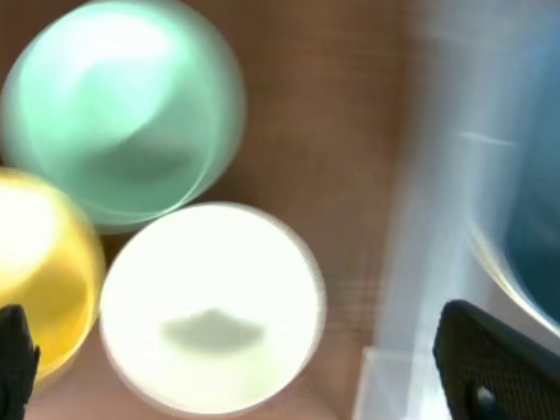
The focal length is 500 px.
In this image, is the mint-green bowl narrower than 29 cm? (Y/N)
Y
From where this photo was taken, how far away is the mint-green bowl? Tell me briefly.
Somewhere near 31.7 cm.
